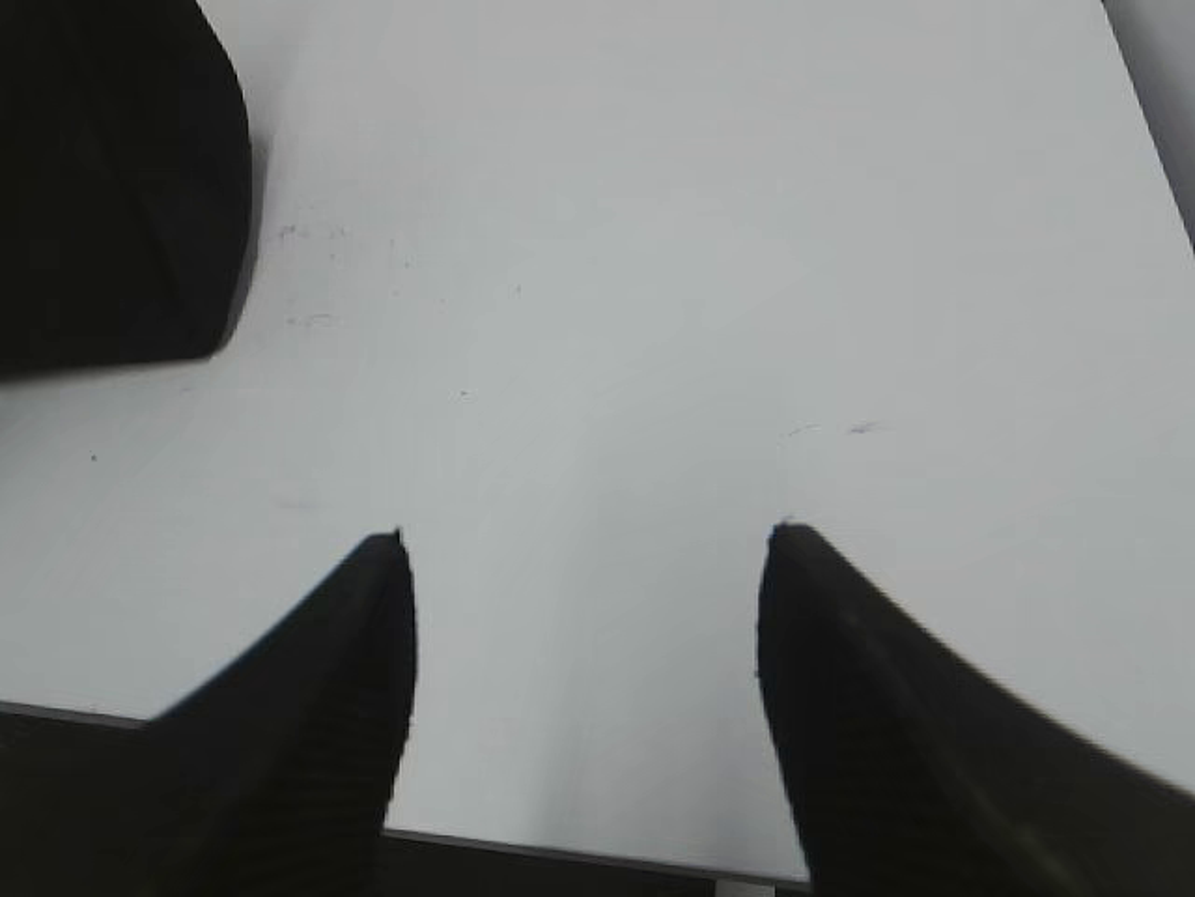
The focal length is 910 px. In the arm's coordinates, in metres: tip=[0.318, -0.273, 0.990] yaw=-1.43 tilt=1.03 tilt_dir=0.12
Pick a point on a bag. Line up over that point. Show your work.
Bag: at (111, 169)
Where the gripper would land: (569, 881)
Gap right in the picture ~ -0.171 m
Gap up in the picture ~ 0.226 m
Picture right, in the arm's axes = (cos(yaw), sin(yaw)) = (cos(-1.43), sin(-1.43)) = (0.140, -0.990)
Picture up, in the arm's axes = (-sin(yaw), cos(yaw)) = (0.990, 0.140)
Move = gap right * picture right + gap up * picture up = -0.171 * (0.140, -0.990) + 0.226 * (0.990, 0.140) = (0.200, 0.201) m
Target = tip + move = (0.318, -0.273) + (0.200, 0.201) = (0.518, -0.072) m
Length of the move = sqrt(0.200**2 + 0.201**2) = 0.284 m
Lined up before the move (within 0.02 m)? 0.284 >= 0.02, so no
